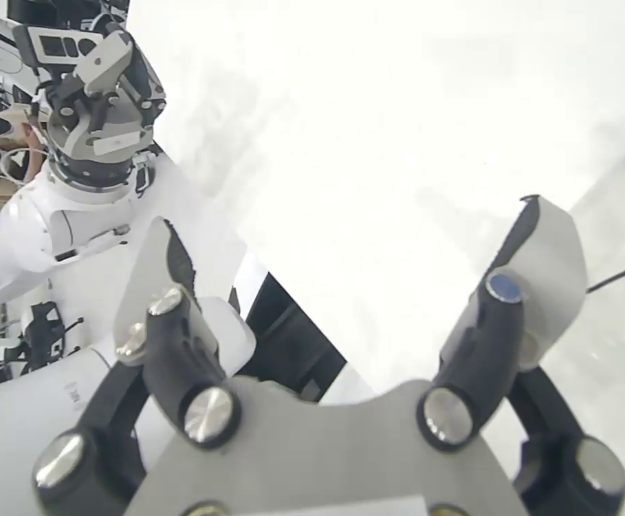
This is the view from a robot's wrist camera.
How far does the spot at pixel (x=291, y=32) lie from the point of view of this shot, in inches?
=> It's 11.1in away.
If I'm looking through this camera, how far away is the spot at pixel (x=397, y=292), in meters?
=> Roughly 0.260m.
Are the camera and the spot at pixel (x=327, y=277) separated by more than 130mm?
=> Yep
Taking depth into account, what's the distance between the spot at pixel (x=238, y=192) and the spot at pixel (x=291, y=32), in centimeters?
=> Best guess: 18.6cm.
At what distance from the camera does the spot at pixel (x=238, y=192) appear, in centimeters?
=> 37.6cm.
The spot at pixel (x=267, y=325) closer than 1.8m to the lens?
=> Yep
